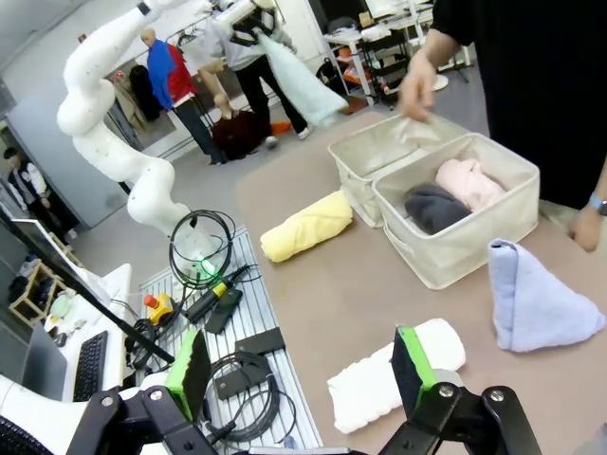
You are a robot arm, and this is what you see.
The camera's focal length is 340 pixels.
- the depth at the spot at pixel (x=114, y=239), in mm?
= 3514
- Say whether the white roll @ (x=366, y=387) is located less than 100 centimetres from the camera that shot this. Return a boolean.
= True
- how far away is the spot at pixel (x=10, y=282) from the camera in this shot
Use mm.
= 2452
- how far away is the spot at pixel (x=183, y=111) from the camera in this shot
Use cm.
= 335.8
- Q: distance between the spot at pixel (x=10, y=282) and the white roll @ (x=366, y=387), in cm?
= 357.9
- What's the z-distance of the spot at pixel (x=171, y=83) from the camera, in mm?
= 3231
